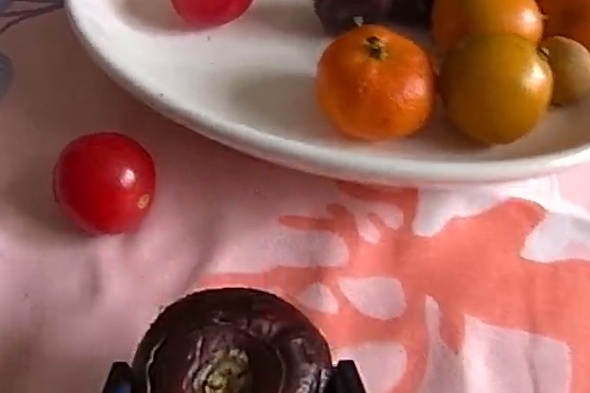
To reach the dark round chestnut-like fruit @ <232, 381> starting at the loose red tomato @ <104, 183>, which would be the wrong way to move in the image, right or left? left
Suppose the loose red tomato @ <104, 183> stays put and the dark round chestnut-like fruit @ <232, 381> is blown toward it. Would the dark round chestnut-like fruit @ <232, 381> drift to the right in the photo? no
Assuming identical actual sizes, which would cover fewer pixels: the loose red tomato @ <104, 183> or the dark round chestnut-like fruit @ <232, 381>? the loose red tomato
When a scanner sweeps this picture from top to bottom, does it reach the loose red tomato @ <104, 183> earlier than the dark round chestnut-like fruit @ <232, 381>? yes
